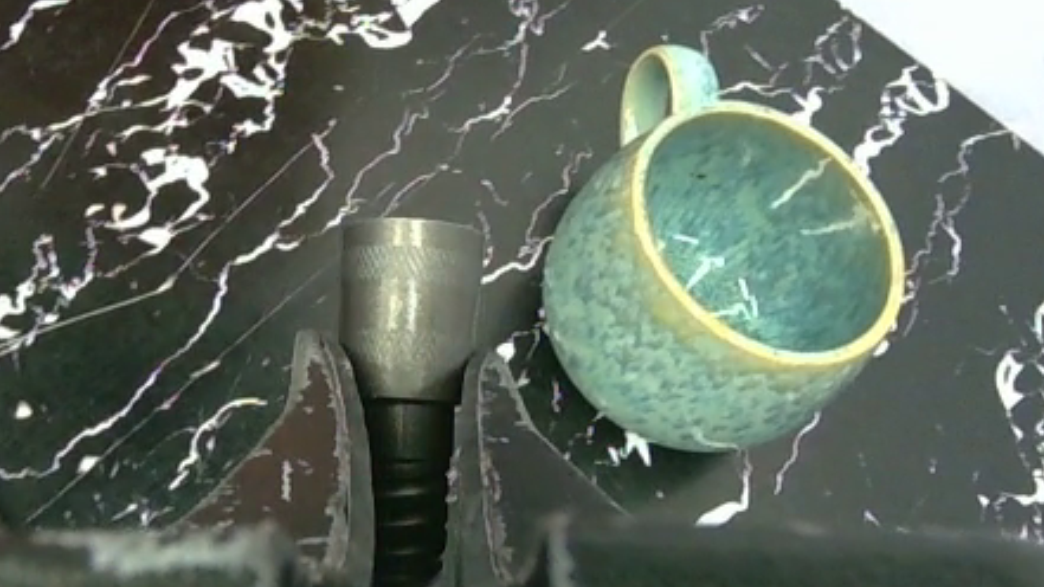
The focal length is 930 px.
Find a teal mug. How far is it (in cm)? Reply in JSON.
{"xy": [723, 287], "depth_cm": 35.5}
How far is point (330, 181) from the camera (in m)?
0.356
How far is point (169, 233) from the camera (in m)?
0.330
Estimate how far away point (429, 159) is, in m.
0.370
